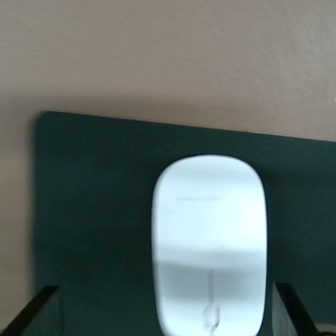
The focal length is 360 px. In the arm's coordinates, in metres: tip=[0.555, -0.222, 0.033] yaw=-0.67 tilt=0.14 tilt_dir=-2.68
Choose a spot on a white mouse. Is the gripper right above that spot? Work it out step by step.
White mouse: at (209, 243)
Going straight down, the gripper lands at: (174, 267)
Error right in the image ≈ 0.018 m
Error up in the image ≈ 0.012 m
Image right, in the arm's axes = (cos(yaw), sin(yaw)) = (cos(-0.67), sin(-0.67)) = (0.784, -0.621)
Image up, in the arm's axes = (-sin(yaw), cos(yaw)) = (0.621, 0.784)
Move = error right · image right + error up · image up = 0.018 · (0.784, -0.621) + 0.012 · (0.621, 0.784) = (0.022, -0.002) m
Goal = tip + move = (0.555, -0.222) + (0.022, -0.002) = (0.577, -0.224) m
Length of the move = √(0.022² + (-0.002)²) = 0.022 m
Lined up (within 0.02 m)? 0.022 ≥ 0.02, so no
